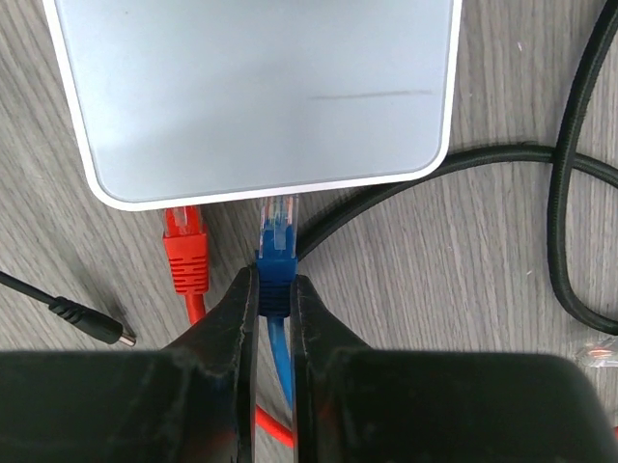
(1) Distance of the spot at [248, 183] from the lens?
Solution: 11.7 centimetres
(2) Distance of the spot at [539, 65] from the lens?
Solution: 14.8 centimetres
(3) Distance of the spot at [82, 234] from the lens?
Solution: 13.4 centimetres
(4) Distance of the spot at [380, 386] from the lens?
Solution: 3.3 centimetres
